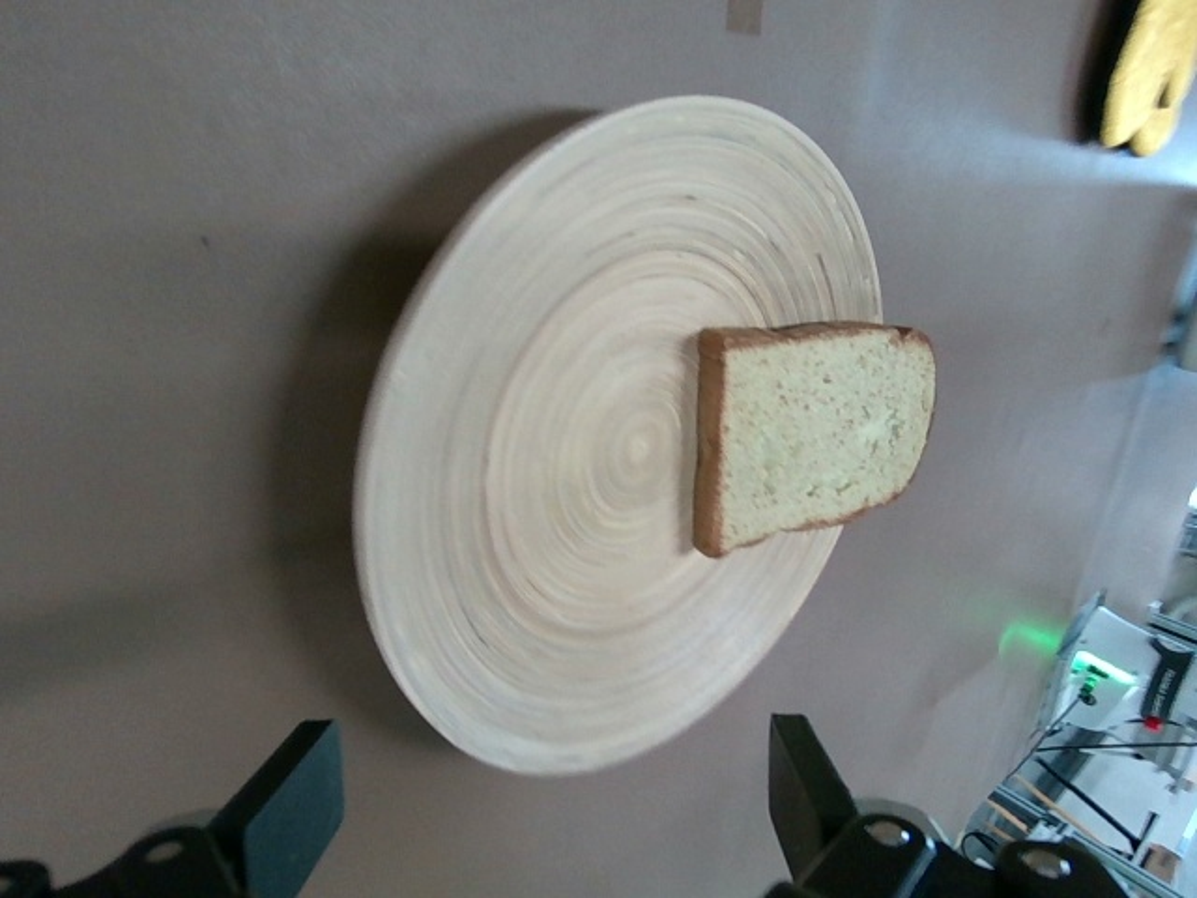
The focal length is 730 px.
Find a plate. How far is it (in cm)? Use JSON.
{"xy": [543, 485], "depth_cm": 30.7}
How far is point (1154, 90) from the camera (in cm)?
59.0
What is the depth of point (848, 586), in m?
0.56
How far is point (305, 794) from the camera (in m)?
0.13
